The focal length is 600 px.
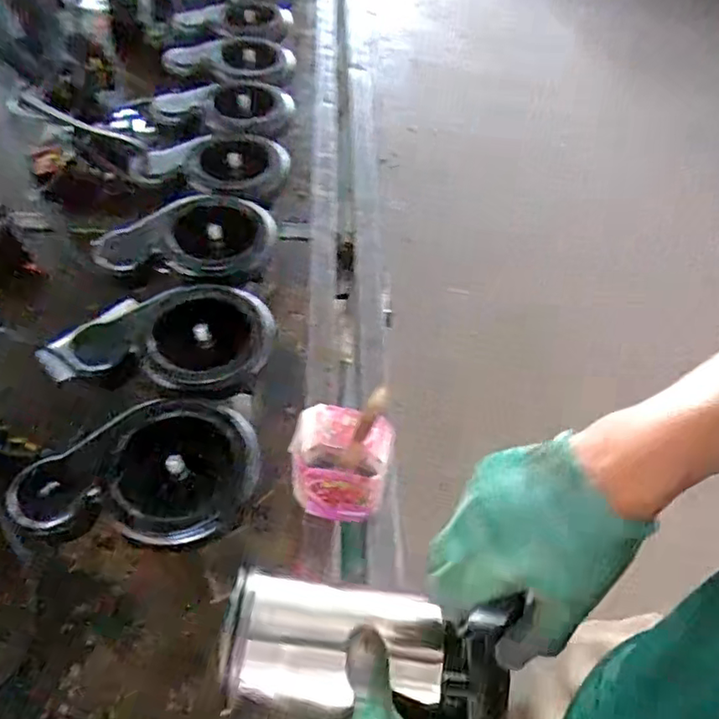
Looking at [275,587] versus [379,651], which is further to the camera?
[275,587]

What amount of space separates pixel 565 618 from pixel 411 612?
124mm

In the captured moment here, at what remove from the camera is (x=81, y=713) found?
49.5cm

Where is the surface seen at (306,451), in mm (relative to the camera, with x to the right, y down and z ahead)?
(-54, 94, 617)

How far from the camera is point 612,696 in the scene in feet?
1.304

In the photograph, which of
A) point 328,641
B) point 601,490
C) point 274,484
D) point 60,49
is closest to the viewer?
point 601,490

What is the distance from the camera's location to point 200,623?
53.9 cm

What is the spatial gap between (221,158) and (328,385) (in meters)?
0.284

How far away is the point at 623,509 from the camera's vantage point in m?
0.332

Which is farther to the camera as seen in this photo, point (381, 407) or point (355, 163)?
point (355, 163)

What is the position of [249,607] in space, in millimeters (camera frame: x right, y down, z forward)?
(-76, 172, 420)

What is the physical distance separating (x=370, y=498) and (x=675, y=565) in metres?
0.301

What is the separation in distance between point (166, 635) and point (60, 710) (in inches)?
3.73

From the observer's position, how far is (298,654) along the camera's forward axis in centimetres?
40.8

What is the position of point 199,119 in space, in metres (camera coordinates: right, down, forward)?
(-0.191, -0.285, 0.718)

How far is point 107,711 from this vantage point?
1.629 ft

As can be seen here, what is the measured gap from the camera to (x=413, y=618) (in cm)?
42.8

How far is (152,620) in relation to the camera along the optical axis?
0.541 meters

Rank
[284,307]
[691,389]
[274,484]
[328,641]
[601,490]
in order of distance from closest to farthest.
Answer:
1. [601,490]
2. [691,389]
3. [328,641]
4. [274,484]
5. [284,307]

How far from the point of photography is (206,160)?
0.675 metres

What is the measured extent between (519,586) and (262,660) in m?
0.182

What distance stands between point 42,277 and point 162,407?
43.7 centimetres

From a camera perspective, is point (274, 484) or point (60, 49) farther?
point (60, 49)
